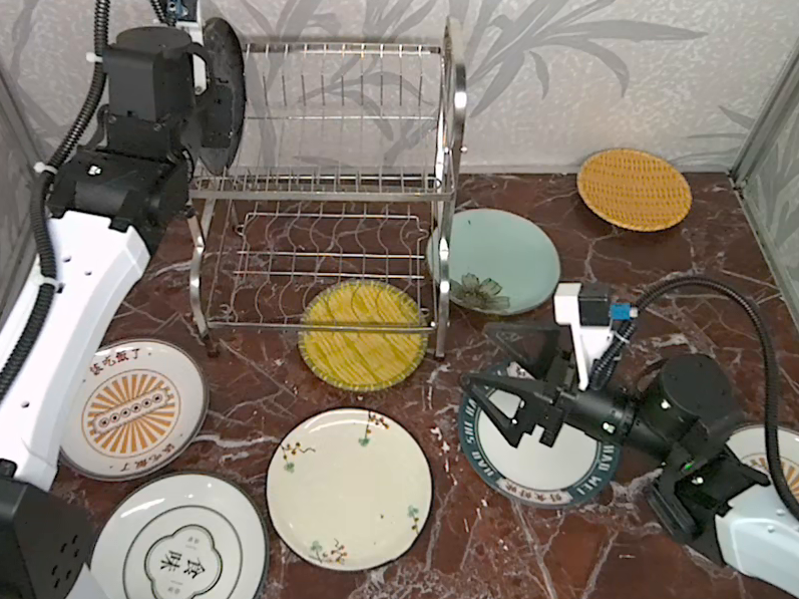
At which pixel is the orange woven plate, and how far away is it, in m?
(637, 193), 1.213 m
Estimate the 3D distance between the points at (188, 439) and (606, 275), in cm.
65.2
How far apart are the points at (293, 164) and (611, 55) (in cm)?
54.6
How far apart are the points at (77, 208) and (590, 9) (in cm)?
82.2
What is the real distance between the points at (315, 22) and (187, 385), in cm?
54.3
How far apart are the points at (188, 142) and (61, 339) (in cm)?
20.3
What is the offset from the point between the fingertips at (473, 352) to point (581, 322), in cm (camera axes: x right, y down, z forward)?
8.6, -3.8, -7.2
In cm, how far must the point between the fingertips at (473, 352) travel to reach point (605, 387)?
12.7
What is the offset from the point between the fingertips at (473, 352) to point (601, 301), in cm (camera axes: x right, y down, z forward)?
9.9, -5.8, -8.4
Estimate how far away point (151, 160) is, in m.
0.576
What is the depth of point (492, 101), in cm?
119.2
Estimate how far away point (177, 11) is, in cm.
62.3
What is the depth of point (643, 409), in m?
0.647
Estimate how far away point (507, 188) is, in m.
1.231
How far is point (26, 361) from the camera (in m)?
0.464
